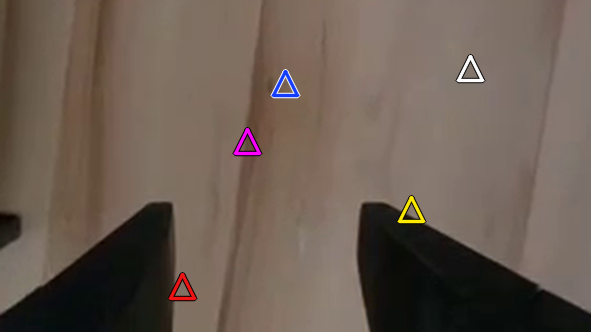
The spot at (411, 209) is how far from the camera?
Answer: It's about 33.7 centimetres away.
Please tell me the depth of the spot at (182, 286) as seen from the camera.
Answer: It's roughly 33.9 centimetres from the lens.
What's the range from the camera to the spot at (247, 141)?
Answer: 33.1 centimetres or so.
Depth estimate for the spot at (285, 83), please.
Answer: 32.8 centimetres, roughly.
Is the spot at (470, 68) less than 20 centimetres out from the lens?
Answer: No.
